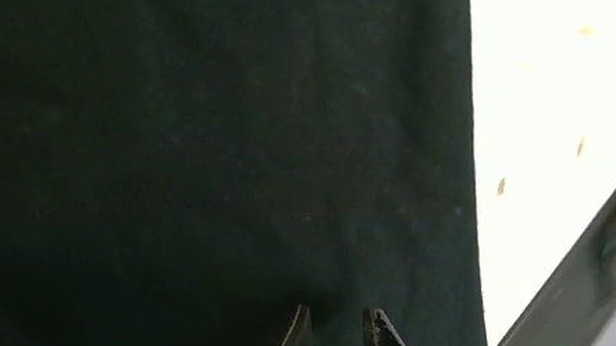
Determine whether the black cloth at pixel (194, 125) is positioned to the right of the gripper in the frame. Yes or no?
no
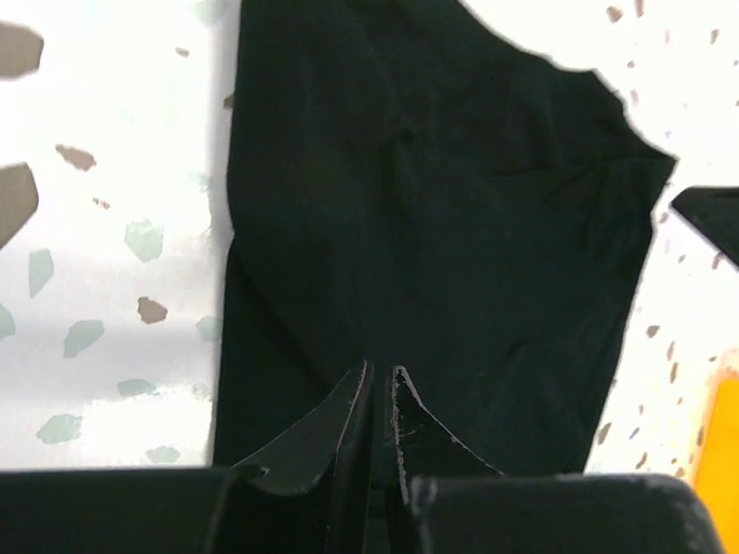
Determine whether the black cloth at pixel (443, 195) is positioned to the right of the gripper in the frame. Yes or no?
yes
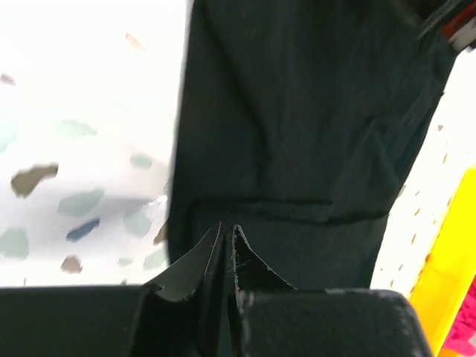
Determine whether the black cloth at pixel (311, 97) is positioned to the right of the gripper in the frame. Yes or no?
yes
